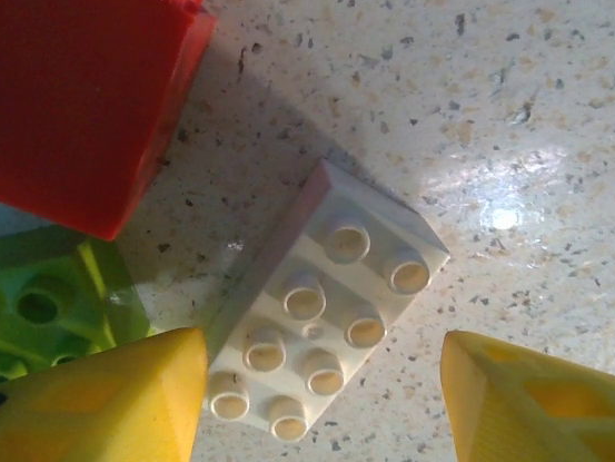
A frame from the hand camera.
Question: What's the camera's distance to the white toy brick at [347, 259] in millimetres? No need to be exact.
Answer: 88 millimeters

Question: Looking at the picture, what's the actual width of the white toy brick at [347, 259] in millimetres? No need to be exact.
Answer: 34 millimeters

